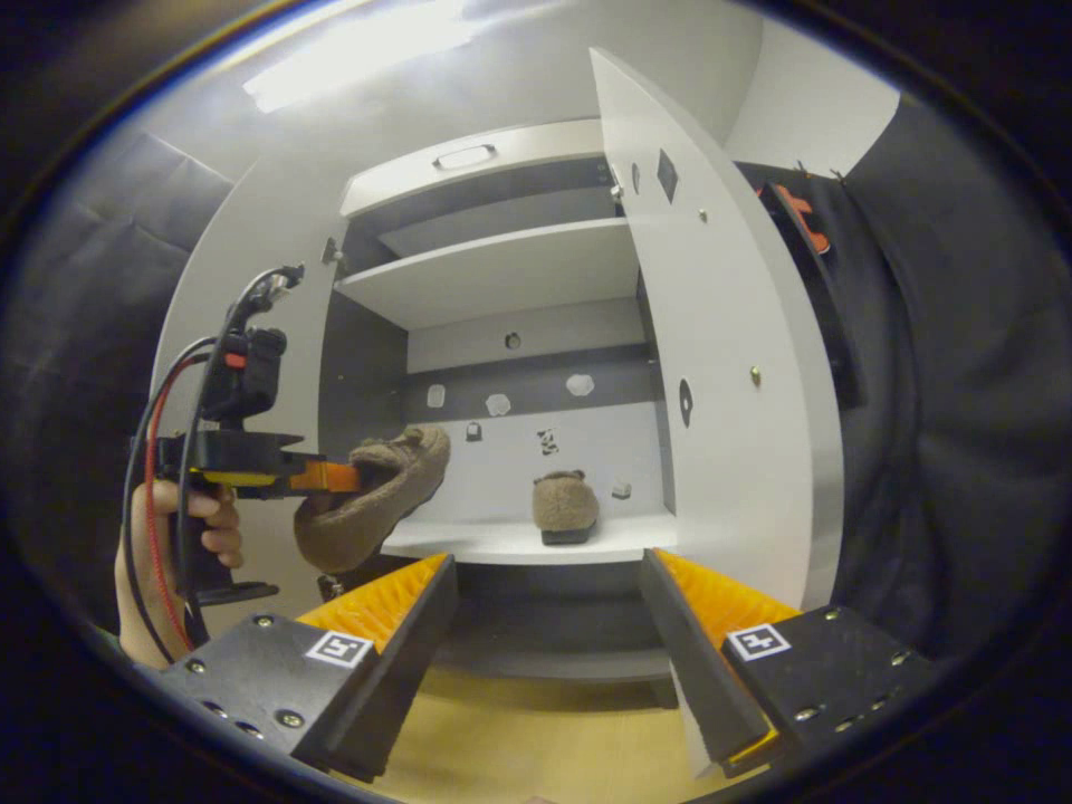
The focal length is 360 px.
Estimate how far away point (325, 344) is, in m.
0.484
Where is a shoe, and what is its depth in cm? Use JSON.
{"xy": [565, 500], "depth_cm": 38.7}
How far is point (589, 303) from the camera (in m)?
0.683
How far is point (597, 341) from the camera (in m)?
0.667
